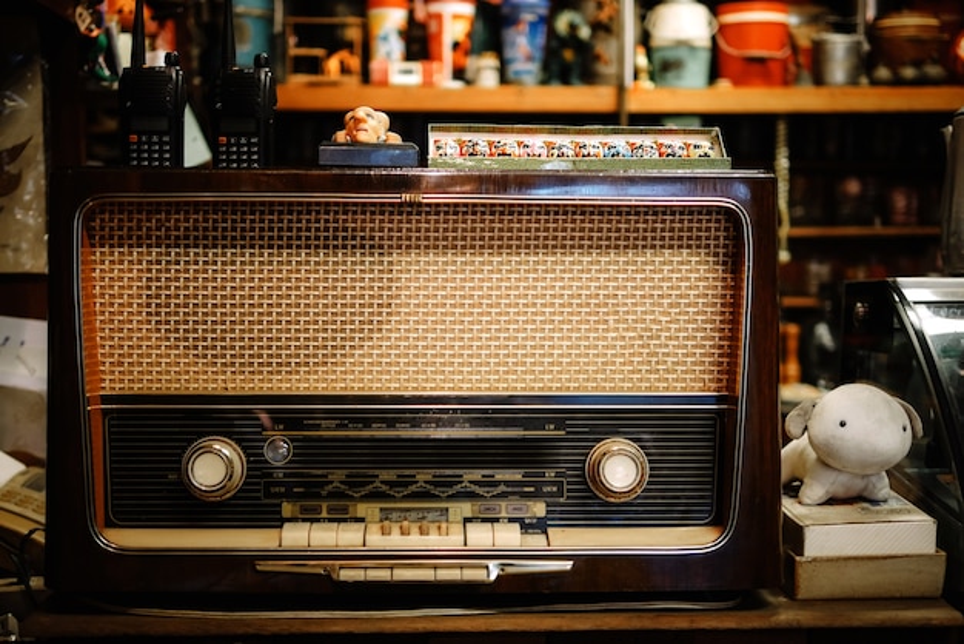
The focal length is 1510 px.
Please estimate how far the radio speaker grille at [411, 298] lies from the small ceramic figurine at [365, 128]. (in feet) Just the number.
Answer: 0.5
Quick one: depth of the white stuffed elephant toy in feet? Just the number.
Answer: 4.2
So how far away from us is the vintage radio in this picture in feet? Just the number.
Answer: 4.1
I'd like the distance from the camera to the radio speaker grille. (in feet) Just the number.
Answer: 4.1
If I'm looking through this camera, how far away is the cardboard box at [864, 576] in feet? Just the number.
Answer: 4.1
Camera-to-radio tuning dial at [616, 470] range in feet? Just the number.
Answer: 4.1
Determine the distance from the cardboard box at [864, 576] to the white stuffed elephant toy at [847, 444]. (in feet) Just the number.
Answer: 0.4
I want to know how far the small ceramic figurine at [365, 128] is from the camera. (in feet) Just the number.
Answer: 4.2
